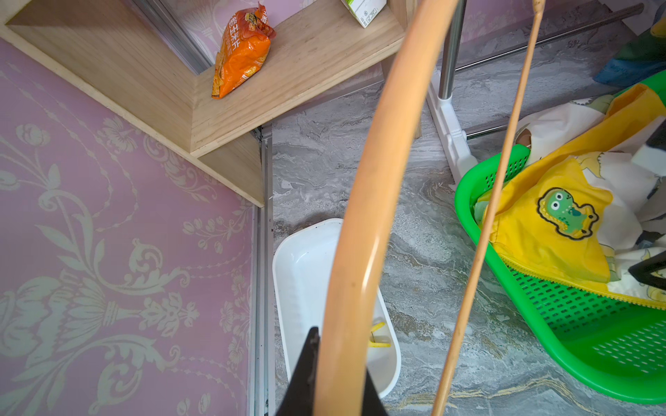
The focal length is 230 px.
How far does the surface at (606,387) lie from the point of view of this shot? Close to 218 mm.
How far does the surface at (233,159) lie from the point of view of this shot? Close to 510 mm.
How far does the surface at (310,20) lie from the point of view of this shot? Close to 407 mm.
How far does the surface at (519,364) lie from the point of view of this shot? Close to 314 mm.
